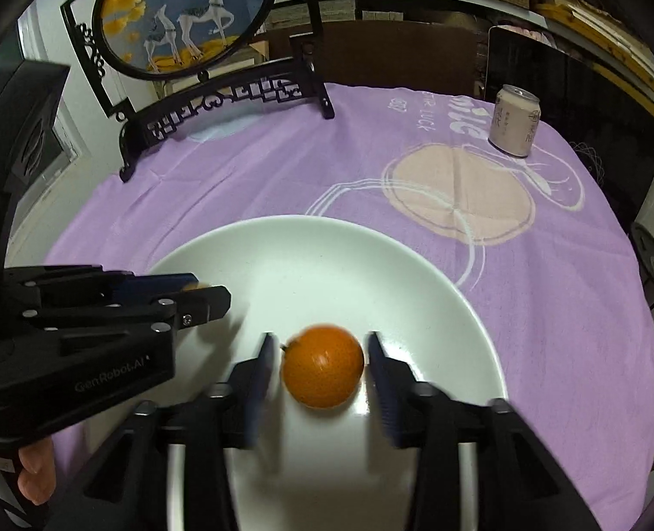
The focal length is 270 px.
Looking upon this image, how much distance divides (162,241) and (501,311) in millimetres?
297

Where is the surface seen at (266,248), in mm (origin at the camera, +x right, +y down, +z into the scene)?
(-41, -12, 179)

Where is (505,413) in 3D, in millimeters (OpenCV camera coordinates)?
(55, 44, 58)

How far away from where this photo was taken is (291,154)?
11.67 inches

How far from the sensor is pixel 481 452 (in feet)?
0.170

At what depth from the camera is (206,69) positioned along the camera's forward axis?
0.306m

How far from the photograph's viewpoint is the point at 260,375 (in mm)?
88

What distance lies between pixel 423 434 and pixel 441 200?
0.207m

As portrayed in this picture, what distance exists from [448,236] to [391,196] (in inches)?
2.58

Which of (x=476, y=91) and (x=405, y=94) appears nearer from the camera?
(x=405, y=94)

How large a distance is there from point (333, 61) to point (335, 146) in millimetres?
826

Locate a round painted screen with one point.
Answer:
(186, 27)

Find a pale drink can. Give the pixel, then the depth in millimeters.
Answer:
[515,127], 235 millimeters

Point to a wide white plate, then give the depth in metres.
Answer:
(327, 250), 0.171 metres

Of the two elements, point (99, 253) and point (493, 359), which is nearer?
point (493, 359)

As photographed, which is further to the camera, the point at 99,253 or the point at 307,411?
the point at 99,253

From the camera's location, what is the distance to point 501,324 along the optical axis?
14.5 cm

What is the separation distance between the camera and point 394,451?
0.362 ft

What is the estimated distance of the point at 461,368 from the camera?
0.117 m

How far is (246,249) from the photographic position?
17.9 cm

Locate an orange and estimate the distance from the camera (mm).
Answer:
(323, 364), 100 mm
